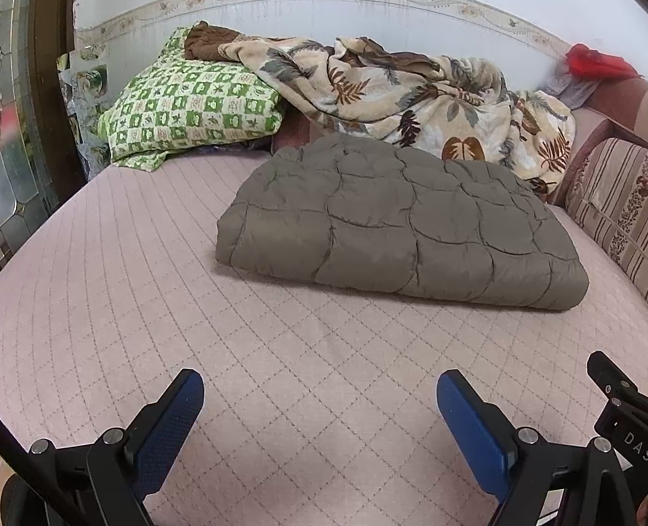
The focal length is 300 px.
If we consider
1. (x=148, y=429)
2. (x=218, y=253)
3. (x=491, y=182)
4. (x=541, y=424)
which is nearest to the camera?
(x=148, y=429)

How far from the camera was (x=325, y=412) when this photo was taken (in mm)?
237

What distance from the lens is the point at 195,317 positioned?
1.024 feet

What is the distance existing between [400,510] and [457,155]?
0.711 meters

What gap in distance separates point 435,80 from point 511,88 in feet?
1.280

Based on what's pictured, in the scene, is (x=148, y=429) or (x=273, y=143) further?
(x=273, y=143)

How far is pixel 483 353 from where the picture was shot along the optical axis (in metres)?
0.297

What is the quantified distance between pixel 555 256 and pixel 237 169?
0.645 m

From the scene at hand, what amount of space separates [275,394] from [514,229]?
362 mm

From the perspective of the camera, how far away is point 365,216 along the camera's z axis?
13.05 inches

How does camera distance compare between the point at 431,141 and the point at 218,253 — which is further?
the point at 431,141

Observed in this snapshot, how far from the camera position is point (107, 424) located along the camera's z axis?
19.5 cm

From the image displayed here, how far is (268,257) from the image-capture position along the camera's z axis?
32.9 centimetres

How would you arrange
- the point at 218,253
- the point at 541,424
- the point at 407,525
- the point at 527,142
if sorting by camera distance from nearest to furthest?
the point at 407,525 < the point at 541,424 < the point at 218,253 < the point at 527,142

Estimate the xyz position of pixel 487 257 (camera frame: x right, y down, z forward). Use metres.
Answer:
(0.194, -0.009, 0.320)

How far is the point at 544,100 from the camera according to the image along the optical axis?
65.8cm

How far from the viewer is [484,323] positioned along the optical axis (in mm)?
337

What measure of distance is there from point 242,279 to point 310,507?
0.902 ft

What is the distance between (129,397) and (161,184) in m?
0.510

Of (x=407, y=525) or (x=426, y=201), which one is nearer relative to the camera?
(x=407, y=525)

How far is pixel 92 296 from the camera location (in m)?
0.317

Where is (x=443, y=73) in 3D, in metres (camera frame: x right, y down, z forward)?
(0.333, -0.542, 0.672)

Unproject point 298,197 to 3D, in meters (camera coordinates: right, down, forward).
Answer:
(-0.029, -0.078, 0.346)
